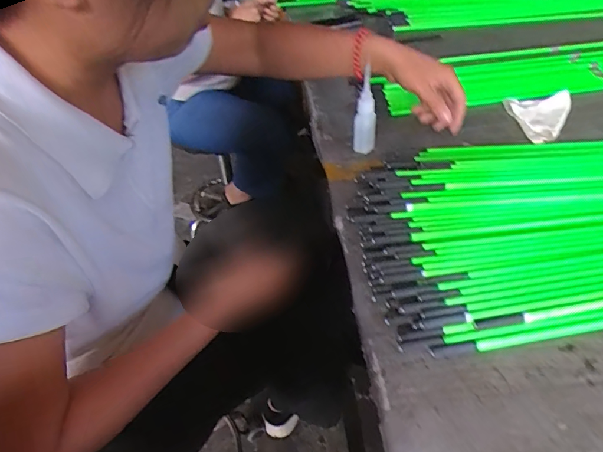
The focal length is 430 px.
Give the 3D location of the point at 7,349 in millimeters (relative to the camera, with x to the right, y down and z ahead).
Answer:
(-218, 92, 321)

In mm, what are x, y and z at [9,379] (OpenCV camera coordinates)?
(-238, 124, 352)

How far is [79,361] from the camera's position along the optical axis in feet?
1.677

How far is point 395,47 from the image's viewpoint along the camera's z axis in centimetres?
56.2

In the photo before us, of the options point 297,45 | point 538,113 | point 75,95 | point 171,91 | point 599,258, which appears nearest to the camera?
point 75,95

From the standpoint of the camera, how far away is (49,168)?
32.5 cm

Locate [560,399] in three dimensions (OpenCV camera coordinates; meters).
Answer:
(0.190, 0.128, 0.318)

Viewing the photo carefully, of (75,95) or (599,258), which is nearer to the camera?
(75,95)

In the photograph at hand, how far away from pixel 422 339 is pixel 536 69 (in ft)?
2.047

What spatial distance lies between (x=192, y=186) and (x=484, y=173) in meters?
2.231

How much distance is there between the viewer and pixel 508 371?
338 mm

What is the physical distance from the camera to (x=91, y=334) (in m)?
0.470

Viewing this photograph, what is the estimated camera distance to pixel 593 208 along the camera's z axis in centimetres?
45.9

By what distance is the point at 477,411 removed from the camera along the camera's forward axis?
0.316 meters

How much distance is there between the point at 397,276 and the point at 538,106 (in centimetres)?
44.5

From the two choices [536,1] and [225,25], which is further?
[536,1]

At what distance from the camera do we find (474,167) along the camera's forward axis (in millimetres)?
513

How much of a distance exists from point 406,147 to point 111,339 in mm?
458

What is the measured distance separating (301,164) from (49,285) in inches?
52.41

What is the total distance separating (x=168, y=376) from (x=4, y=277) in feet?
0.706

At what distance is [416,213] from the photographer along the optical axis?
1.539 feet

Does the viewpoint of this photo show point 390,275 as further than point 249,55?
No

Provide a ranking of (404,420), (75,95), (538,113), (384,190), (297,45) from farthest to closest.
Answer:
(297,45), (538,113), (384,190), (75,95), (404,420)
